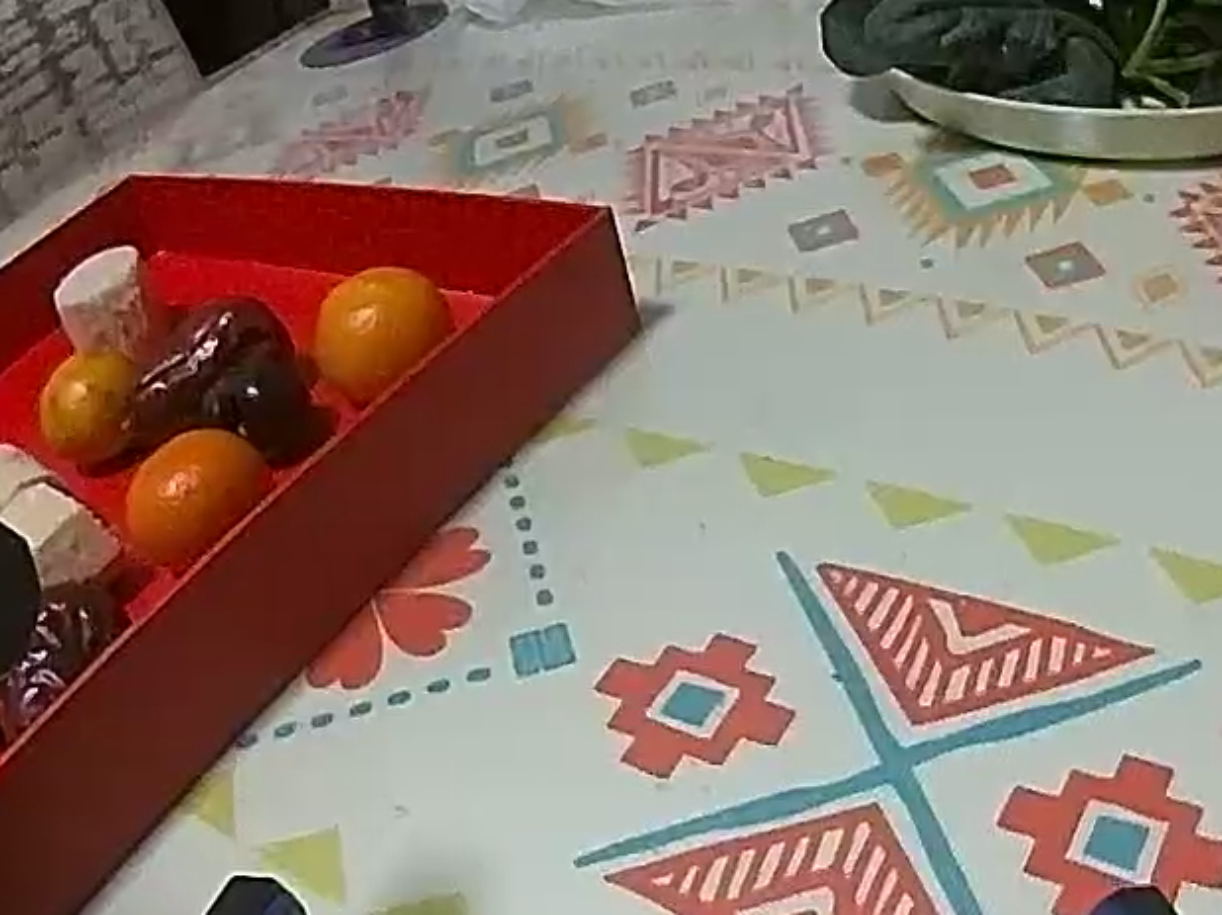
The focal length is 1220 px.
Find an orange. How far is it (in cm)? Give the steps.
Pixel: (384, 317)
Edge pixels: (321, 373), (427, 278)
Span in the image = √((427 - 321)² + (373 - 278)²) = 142 px
Actual span ≈ 3.5 cm
Distance from the camera = focal length × actual span / span in the image = 1220 × 3.5 / 142 = 30.1 cm
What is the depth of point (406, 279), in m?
0.29
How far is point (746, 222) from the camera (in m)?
0.34
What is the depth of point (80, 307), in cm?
33.4
